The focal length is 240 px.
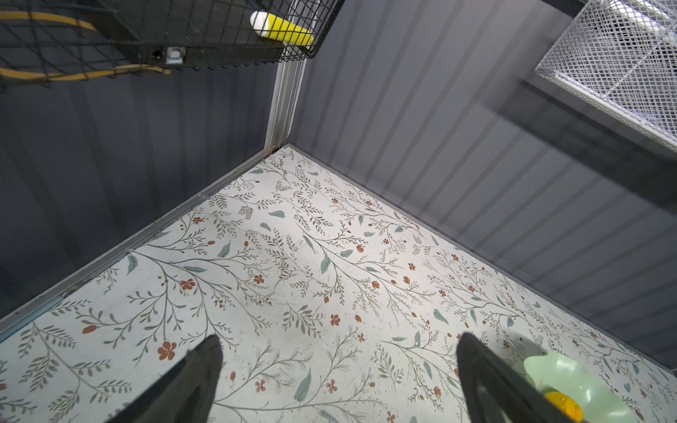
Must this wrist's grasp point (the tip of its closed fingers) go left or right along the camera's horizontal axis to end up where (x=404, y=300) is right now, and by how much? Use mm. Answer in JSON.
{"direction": "right", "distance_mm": 120}

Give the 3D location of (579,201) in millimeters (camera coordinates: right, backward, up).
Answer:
(505, -499, 19)

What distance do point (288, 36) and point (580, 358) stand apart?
757mm

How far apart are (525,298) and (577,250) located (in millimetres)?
154

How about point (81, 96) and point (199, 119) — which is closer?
point (81, 96)

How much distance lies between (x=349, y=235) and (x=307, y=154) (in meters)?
0.291

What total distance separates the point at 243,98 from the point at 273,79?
106 millimetres

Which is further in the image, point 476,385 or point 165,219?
point 165,219

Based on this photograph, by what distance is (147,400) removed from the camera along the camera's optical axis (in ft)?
0.207

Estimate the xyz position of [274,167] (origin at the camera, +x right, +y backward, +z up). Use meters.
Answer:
(-0.146, -0.543, 0.094)

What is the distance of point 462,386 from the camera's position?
9.1 cm

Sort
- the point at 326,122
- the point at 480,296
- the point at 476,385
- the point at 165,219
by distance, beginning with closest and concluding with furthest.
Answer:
the point at 476,385, the point at 165,219, the point at 480,296, the point at 326,122

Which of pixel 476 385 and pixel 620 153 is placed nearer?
pixel 476 385

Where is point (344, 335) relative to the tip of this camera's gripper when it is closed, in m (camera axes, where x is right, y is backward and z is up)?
(0.009, -0.253, -0.119)

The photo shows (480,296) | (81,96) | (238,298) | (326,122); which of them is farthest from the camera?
(326,122)

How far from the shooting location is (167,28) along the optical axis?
0.135 m

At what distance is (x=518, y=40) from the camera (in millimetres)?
409

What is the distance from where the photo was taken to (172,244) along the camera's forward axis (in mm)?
343

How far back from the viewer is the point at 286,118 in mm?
624

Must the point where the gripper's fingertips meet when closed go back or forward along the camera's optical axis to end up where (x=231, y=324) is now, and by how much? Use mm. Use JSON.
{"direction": "forward", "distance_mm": 209}

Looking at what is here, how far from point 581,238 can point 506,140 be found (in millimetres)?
281

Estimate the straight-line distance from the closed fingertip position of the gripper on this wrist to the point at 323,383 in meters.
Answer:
0.255

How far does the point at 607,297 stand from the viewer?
57.9cm

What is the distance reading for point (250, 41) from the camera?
0.603 feet

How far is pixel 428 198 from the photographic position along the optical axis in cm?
61.5

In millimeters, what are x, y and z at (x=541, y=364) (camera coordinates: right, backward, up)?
(315, -369, -223)

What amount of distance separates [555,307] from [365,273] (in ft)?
1.693
